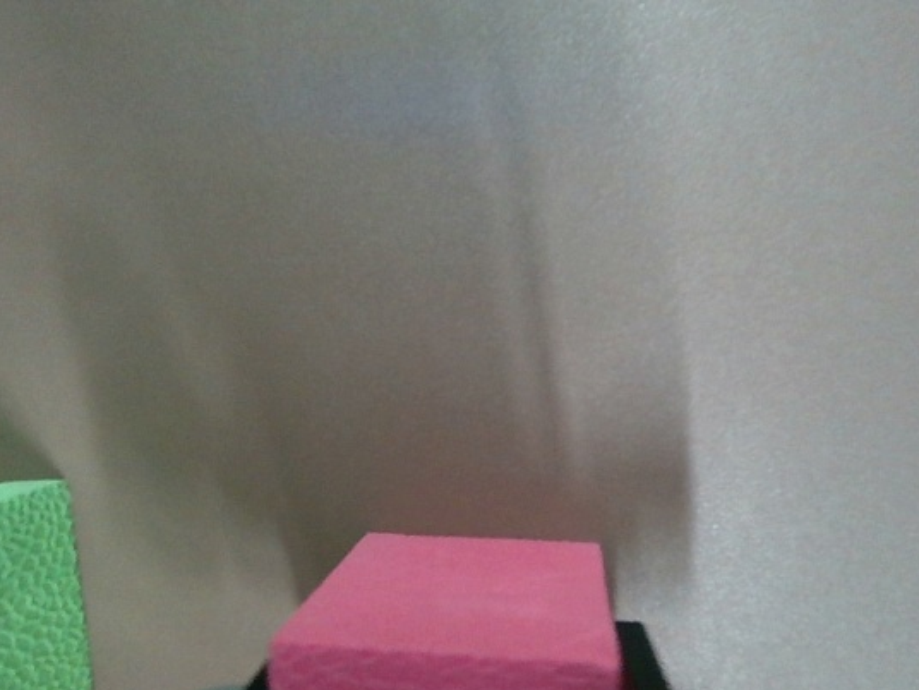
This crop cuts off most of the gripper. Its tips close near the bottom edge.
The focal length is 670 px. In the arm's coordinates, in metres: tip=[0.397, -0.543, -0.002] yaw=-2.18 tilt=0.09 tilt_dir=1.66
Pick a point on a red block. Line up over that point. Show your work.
Red block: pixel (446, 687)
Spot straight below the gripper: (471, 670)
Offset right in the image ≈ 0.003 m
Offset up in the image ≈ 0.024 m (as if seen from straight overhead; perspective puts the point's pixel below the landing spot)
Image right, in the arm's axes = (cos(yaw), sin(yaw)) = (cos(-2.18), sin(-2.18)) = (-0.572, -0.820)
Image up, in the arm's axes = (-sin(yaw), cos(yaw)) = (0.820, -0.572)
Move = offset right × image right + offset up × image up = 0.003 × (-0.572, -0.820) + 0.024 × (0.820, -0.572) = (0.018, -0.016) m
Goal = tip + move = (0.397, -0.543) + (0.018, -0.016) = (0.415, -0.559) m
Distance to move = √(0.018² + (-0.016)²) = 0.024 m
Lined up before the move (within 0.02 m)? 0.024 ≥ 0.02, so no
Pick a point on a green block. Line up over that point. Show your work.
Green block: pixel (11, 618)
Spot straight below the gripper: (471, 670)
Offset right in the image ≈ -0.107 m
Offset up in the image ≈ 0.019 m
Image right, in the arm's axes = (cos(yaw), sin(yaw)) = (cos(-2.18), sin(-2.18)) = (-0.572, -0.820)
Image up, in the arm's axes = (-sin(yaw), cos(yaw)) = (0.820, -0.572)
Move = offset right × image right + offset up × image up = -0.107 × (-0.572, -0.820) + 0.019 × (0.820, -0.572) = (0.077, 0.077) m
Goal = tip + move = (0.397, -0.543) + (0.077, 0.077) = (0.474, -0.466) m
Distance to move = √(0.077² + 0.077²) = 0.109 m
Lined up before the move (within 0.02 m)? 0.109 ≥ 0.02, so no
